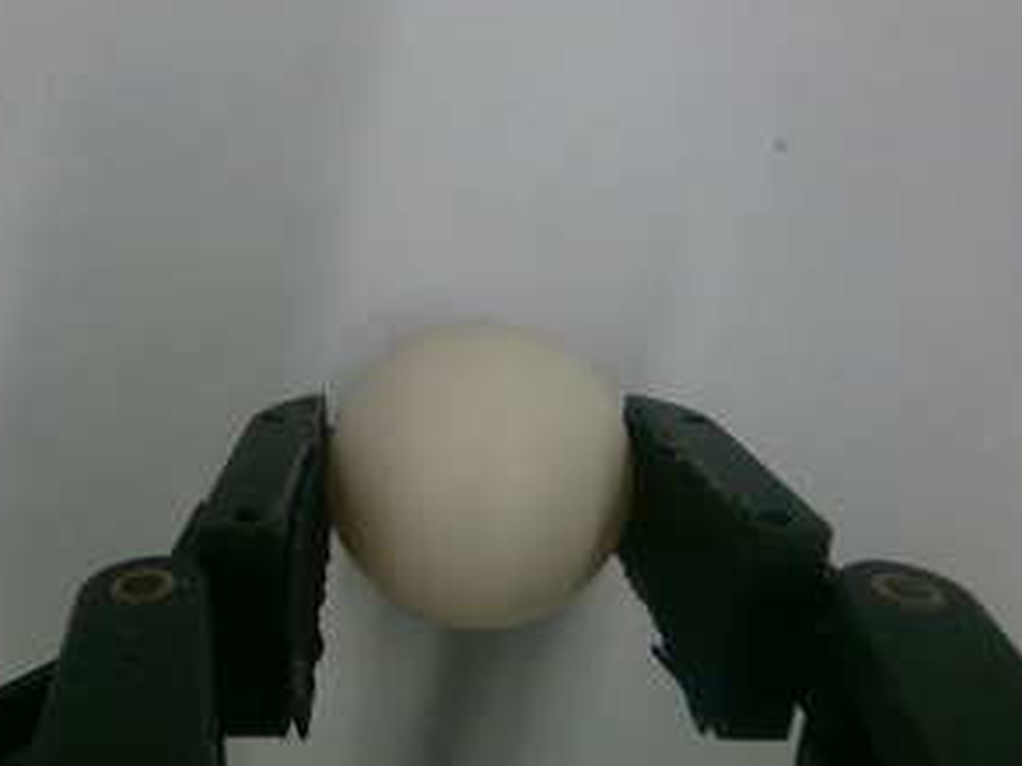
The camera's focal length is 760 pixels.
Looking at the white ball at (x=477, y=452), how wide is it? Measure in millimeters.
About 34 mm.
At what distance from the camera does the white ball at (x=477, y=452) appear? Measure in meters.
About 0.078 m.
